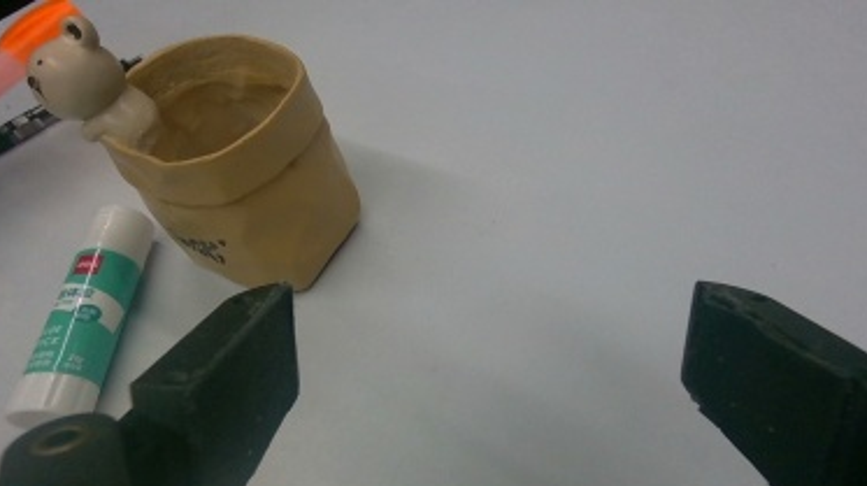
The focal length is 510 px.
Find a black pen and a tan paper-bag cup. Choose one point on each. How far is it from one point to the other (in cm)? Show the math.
Black pen: at (36, 122), depth ~ 31.1 cm
Tan paper-bag cup: at (240, 180), depth ~ 16.0 cm
Offset in the image plane ~ 20.0 cm
Depth offset = 31.1 - 16.0 = 15.1 cm
Total distance = sqrt(offset in the image plane**2 + depth offset**2) = sqrt(20.0**2 + 15.1**2) = 25.1 cm
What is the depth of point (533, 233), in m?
0.212
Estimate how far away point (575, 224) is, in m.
0.211
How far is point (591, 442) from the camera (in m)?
0.160
